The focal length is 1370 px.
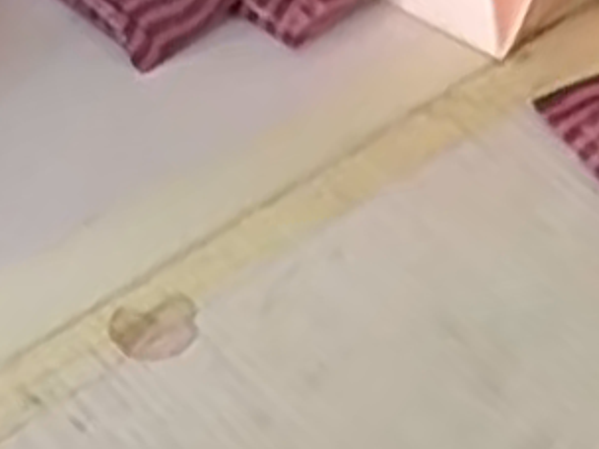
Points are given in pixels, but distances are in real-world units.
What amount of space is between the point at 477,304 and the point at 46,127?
6.15 inches

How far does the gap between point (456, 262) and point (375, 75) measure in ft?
0.28

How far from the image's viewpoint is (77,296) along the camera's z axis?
416mm

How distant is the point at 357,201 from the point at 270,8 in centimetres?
8.9

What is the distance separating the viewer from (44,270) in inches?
16.58

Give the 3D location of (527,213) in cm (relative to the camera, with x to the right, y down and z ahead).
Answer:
(7.2, -0.3, 44.2)

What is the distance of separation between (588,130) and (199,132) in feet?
0.42

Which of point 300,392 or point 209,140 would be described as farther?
point 209,140

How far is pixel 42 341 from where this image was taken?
40.5 cm

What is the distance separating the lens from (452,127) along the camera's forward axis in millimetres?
468

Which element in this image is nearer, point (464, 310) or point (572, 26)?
point (464, 310)

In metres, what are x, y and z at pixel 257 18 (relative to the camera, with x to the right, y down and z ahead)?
(-0.015, -0.073, 0.493)

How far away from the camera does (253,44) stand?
48.8cm

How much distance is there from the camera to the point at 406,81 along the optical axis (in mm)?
483

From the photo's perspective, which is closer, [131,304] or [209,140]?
[131,304]

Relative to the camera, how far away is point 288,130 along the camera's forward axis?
465 mm

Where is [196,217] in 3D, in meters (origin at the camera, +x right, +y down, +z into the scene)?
(-0.033, -0.002, 0.439)

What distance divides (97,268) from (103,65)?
0.09m

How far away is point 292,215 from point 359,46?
0.08 metres

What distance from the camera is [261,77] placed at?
0.48m

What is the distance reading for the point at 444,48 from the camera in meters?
0.50
